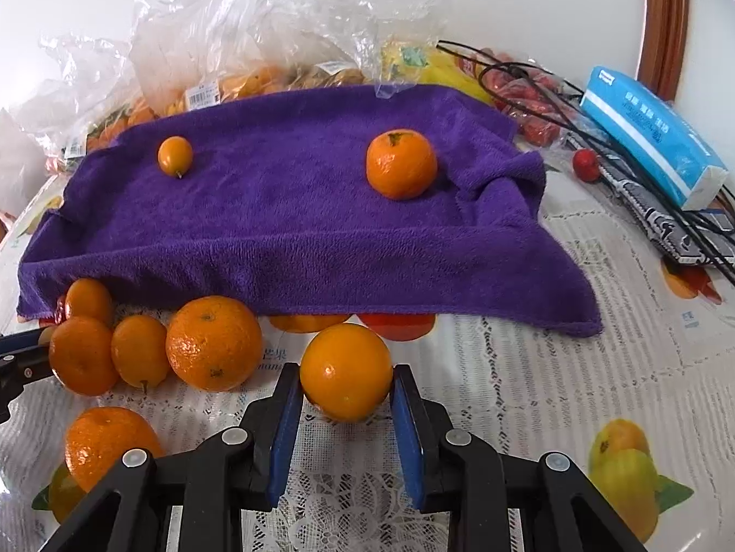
> If a curtain were drawn across the photo starting from the left edge, would the small red fruit located at (585, 162) be hidden before the centre is?
No.
> A tray lid slides in from the camera's right side. Which is hidden first: the small oval orange fruit located at (347, 368) or the small red fruit located at (585, 162)?
The small red fruit.
